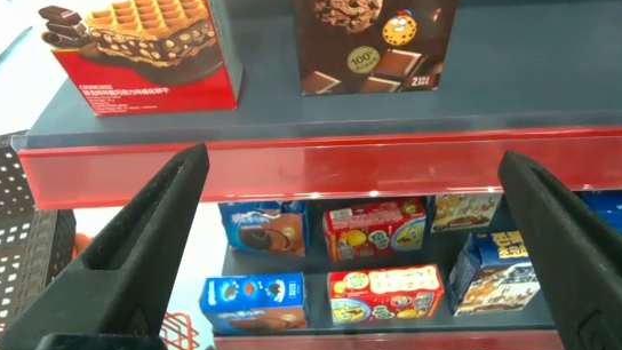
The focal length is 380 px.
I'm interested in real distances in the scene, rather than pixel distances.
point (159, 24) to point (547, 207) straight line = 19.7 centimetres.
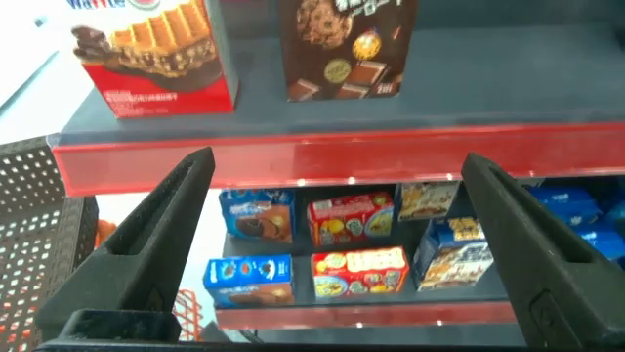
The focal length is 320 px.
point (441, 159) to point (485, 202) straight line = 13.7 centimetres.
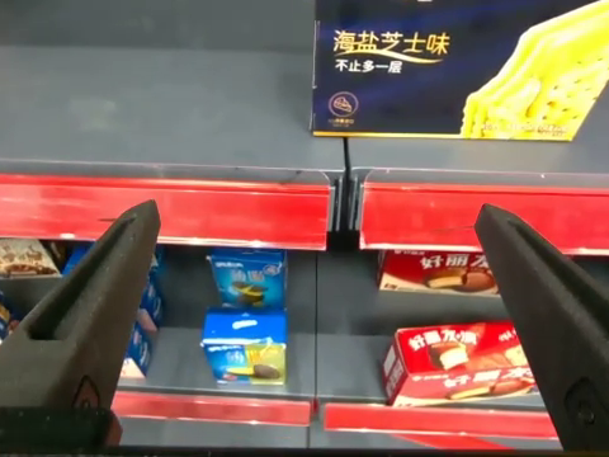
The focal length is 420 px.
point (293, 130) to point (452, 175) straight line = 10.1 centimetres.
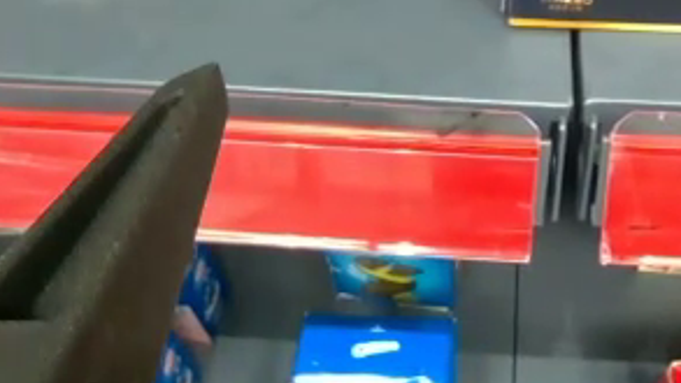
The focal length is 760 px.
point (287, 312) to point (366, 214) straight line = 40.5 centimetres.
